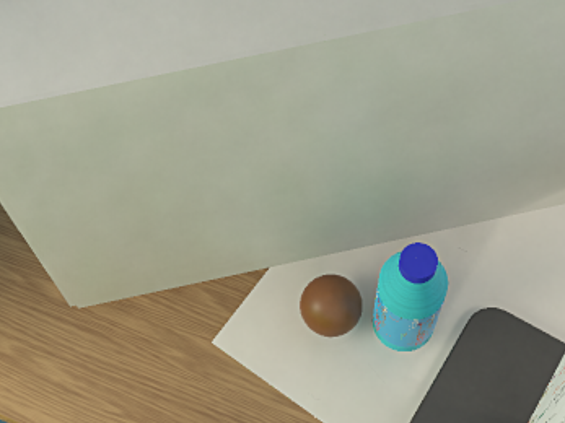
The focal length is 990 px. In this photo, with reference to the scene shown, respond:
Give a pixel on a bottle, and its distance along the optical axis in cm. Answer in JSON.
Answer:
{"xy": [409, 298], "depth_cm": 80.0}

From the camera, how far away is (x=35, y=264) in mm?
954

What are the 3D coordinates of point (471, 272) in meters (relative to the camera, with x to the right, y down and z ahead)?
(0.177, 0.057, 0.937)

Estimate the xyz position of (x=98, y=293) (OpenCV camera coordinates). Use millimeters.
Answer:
(-170, 76, 911)

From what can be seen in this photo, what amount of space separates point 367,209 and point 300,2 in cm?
27.7

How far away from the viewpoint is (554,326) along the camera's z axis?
91.2cm

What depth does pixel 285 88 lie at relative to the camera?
664mm

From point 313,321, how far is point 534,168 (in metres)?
0.236

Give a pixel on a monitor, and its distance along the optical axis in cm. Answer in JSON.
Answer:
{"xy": [525, 357], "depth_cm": 89.1}

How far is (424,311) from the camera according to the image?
809mm

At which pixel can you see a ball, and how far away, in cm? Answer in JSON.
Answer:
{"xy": [331, 305], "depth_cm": 86.9}

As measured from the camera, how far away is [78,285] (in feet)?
2.903

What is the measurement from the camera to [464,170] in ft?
2.765

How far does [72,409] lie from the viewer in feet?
2.931

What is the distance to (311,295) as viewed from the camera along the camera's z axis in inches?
34.56
